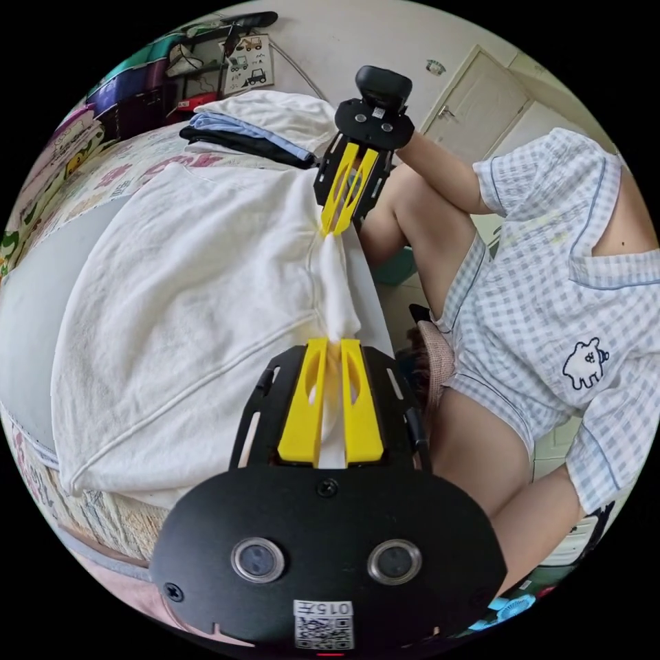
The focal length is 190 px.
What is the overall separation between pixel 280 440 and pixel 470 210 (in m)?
0.588

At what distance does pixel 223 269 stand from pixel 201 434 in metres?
0.207

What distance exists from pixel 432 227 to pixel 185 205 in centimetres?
56.2

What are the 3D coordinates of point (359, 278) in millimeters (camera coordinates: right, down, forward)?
(44, -95, 308)

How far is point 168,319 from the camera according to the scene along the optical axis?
0.187 m

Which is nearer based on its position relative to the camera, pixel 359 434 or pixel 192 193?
pixel 359 434

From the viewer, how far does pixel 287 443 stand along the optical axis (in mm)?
65

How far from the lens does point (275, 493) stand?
1.71 inches

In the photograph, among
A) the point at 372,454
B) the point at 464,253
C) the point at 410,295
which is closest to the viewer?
the point at 372,454

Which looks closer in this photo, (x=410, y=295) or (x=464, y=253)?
(x=464, y=253)

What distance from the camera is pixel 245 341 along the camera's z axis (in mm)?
212

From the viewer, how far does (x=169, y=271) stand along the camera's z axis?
8.01 inches

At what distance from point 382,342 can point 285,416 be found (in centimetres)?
22.6

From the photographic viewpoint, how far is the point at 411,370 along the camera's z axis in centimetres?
61.0

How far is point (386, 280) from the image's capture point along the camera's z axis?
1.201 meters

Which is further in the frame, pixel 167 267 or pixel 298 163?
pixel 298 163

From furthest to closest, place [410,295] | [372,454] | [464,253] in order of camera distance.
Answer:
[410,295], [464,253], [372,454]

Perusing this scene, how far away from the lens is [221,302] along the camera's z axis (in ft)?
0.712

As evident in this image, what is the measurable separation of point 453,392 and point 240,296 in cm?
52.4

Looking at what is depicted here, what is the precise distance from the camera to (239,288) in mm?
230

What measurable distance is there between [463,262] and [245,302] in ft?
1.688

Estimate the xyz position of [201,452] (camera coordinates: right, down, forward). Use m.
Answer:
(-0.140, 0.123, 0.157)

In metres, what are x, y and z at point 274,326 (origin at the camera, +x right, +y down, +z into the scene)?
(-0.068, -0.013, 0.224)
